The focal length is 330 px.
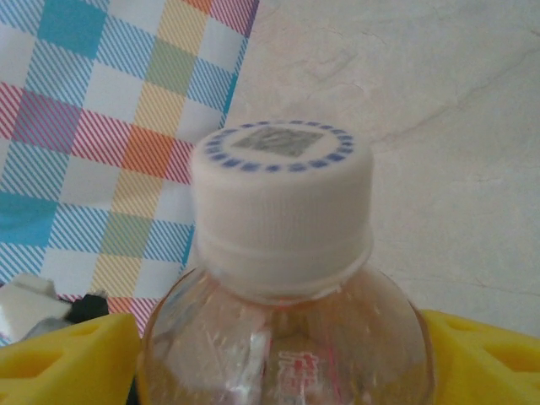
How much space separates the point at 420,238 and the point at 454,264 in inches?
1.41

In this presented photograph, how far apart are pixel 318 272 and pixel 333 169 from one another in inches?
0.89

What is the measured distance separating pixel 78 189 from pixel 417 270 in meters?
0.580

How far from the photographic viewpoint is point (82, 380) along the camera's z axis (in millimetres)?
67

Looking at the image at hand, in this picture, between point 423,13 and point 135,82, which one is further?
point 135,82

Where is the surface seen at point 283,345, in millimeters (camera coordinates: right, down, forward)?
(4, 31, 72)

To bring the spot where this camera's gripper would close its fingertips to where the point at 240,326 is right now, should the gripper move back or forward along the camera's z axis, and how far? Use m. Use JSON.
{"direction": "back", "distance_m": 0.017}

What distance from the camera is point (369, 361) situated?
72mm

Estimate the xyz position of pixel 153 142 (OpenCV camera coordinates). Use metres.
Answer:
(-0.227, -0.124, 0.664)

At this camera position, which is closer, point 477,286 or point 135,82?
point 477,286

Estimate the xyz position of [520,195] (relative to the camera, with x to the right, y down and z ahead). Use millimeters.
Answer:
(181, -6, 234)

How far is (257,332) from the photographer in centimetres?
7.4

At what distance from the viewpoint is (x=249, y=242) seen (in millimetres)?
68

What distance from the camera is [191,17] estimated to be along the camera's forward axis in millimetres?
663

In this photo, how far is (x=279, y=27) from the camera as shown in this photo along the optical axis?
0.574 m

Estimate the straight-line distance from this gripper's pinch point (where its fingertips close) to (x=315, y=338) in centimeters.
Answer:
2.3

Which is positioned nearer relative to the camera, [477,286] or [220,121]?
[477,286]

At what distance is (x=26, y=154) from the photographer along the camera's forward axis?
555 millimetres

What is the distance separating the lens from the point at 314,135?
82mm

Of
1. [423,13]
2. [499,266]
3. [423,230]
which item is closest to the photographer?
[499,266]

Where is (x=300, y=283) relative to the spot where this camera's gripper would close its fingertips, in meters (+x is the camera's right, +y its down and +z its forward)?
(0.006, -0.018, -0.021)

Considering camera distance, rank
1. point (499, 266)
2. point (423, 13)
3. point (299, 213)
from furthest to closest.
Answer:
point (423, 13)
point (499, 266)
point (299, 213)

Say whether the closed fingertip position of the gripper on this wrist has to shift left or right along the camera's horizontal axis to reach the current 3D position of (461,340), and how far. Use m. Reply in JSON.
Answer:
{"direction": "right", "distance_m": 0.040}

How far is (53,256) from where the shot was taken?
0.604 meters

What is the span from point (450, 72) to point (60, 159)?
0.605m

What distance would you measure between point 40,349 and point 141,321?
722 millimetres

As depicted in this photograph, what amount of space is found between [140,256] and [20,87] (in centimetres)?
36.6
